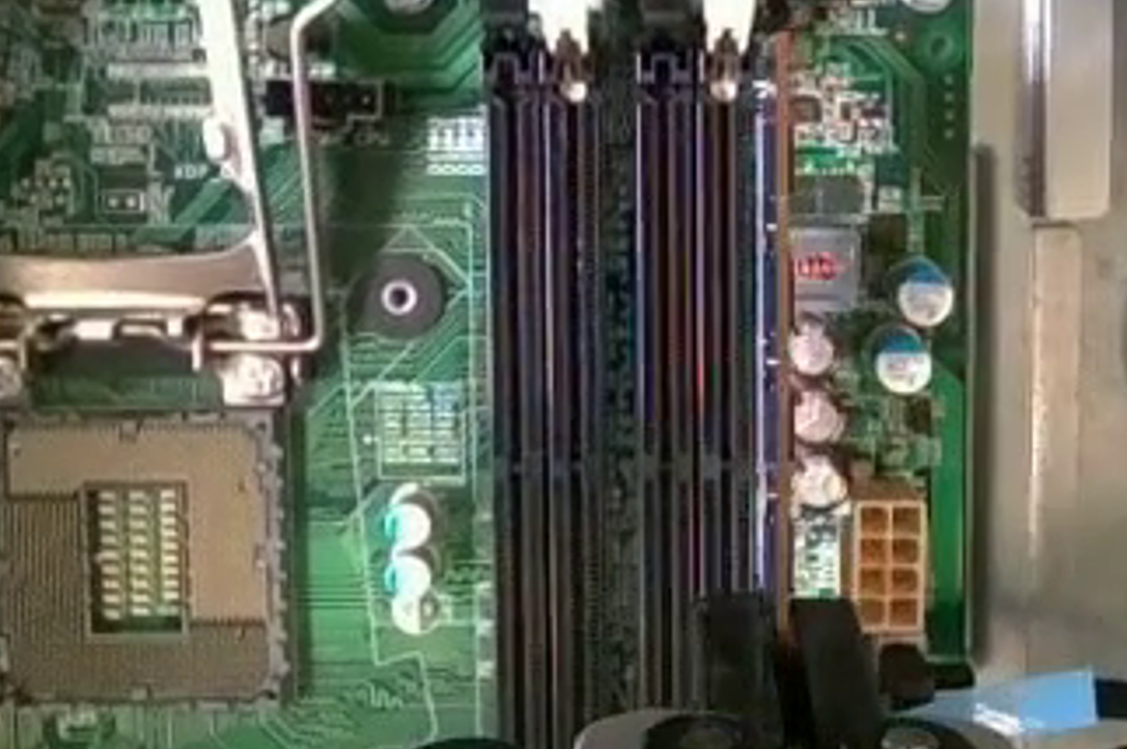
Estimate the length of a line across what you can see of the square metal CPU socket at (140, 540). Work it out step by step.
Actual size ≈ 4.0 cm
Edges: (140, 418), (140, 698)
Apparent size = 698 - 418 = 280 px
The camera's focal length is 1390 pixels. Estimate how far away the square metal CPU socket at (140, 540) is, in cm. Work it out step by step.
Depth = focal length · actual size / apparent size = 1390 · 4.0 / 280 = 19.9 cm
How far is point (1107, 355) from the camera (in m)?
0.21
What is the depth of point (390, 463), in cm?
19.7
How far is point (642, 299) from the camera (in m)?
0.19
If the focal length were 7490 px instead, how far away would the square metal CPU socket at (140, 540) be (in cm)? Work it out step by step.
Depth = focal length · actual size / apparent size = 7490 · 4.0 / 280 = 107.0 cm
